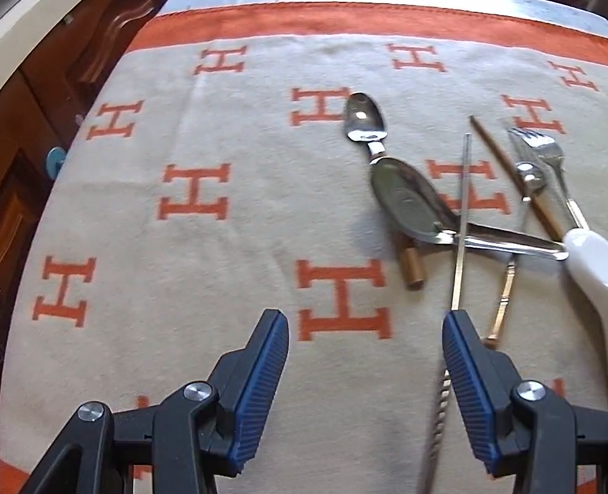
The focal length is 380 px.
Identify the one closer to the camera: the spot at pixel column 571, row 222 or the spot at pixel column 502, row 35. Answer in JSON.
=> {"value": "spot at pixel column 571, row 222"}
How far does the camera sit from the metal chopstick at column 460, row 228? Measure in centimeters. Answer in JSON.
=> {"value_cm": 20.2}
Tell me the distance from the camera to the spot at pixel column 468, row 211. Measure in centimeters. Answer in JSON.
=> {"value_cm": 21.3}
